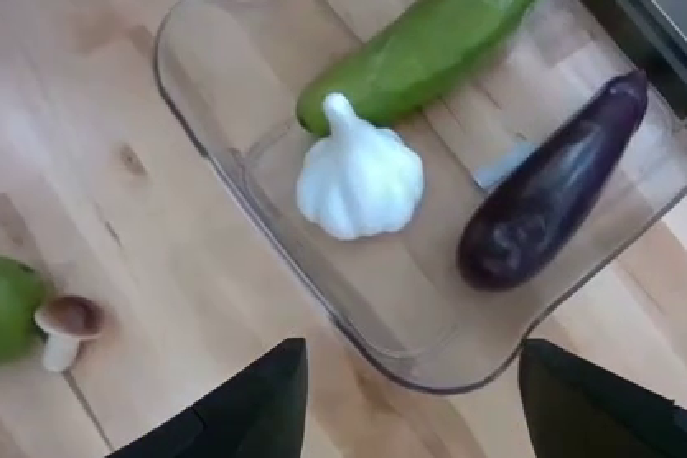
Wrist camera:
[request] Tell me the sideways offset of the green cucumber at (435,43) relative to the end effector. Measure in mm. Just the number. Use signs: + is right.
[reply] 18
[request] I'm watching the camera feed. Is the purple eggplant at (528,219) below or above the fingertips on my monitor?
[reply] Above
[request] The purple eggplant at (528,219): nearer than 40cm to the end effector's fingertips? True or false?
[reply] True
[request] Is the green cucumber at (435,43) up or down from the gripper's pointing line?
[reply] up
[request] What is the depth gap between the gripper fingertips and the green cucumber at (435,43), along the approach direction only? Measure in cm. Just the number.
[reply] 19
